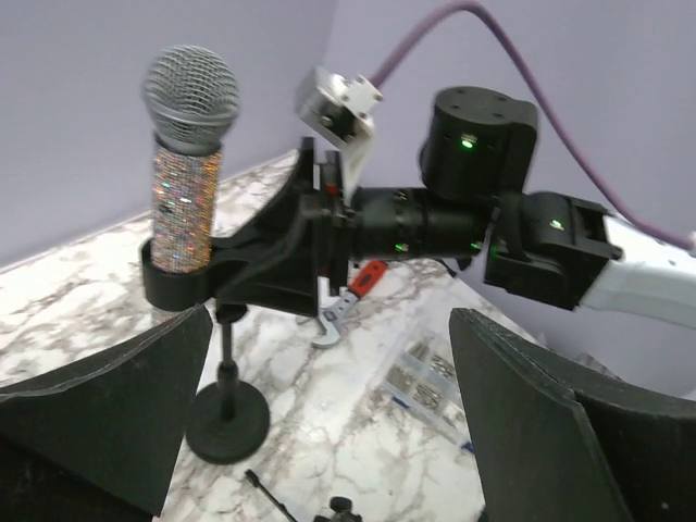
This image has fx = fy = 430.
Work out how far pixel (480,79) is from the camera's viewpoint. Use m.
Approximately 0.698 m.
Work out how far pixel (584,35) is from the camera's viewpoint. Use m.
Approximately 0.570 m.
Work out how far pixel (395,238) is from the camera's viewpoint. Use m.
Approximately 0.312 m.
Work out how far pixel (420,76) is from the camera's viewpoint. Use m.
Approximately 0.759 m.
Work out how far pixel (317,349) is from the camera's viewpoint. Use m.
Approximately 0.665 m.
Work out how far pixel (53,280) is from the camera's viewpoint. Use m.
Approximately 0.621 m.
